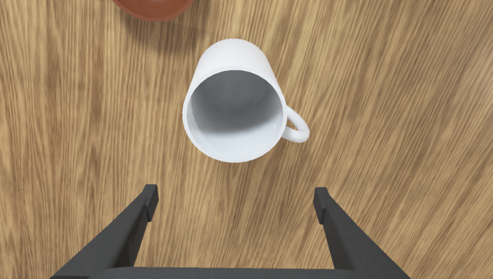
Identify whichever of the spot at (165, 237) and the spot at (487, 11) lies farther from the camera.

the spot at (165, 237)

What's the depth of the mug at (237, 104) in this frame?

345 mm

Tell me if the spot at (132, 93) is nearer to the camera than 720 mm. True or false?

true

From the camera, how far is the spot at (426, 100)?

357 mm

I'd like to know the distance between the mug at (237, 104) and the spot at (132, 93).

110 mm

